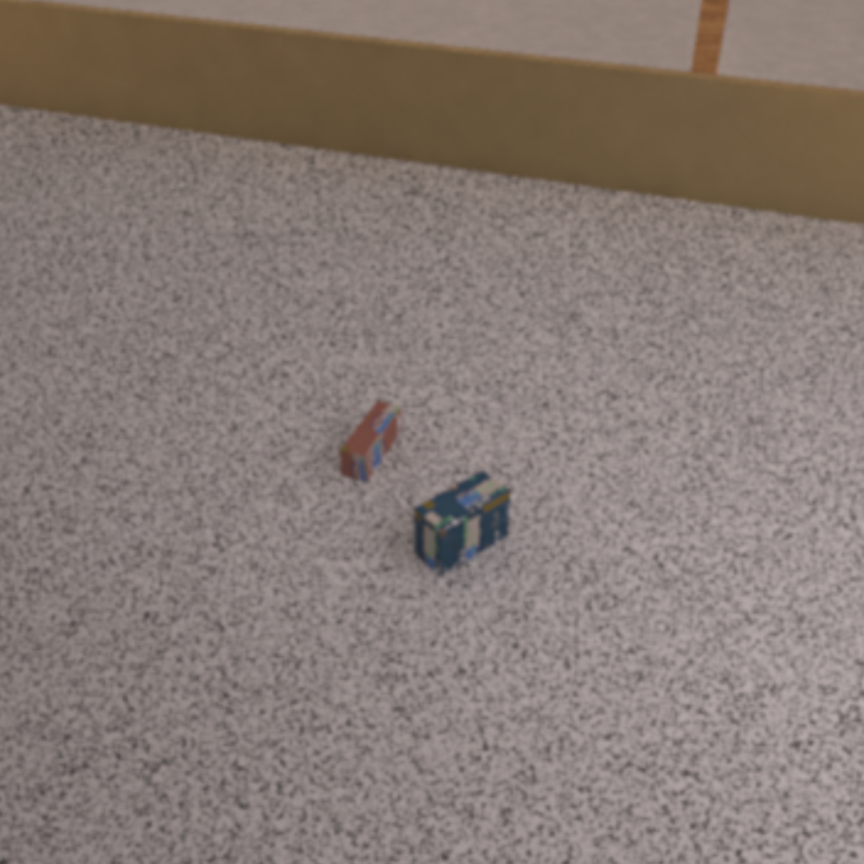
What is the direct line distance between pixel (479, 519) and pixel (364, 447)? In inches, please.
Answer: 5.1 inches
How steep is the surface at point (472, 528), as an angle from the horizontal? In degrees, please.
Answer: 89°
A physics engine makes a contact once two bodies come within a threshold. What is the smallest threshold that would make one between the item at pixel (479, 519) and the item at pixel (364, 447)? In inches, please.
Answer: 3.5 inches
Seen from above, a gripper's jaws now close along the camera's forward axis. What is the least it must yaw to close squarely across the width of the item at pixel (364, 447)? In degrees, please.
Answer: 68°
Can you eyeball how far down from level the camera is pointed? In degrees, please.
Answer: 37°
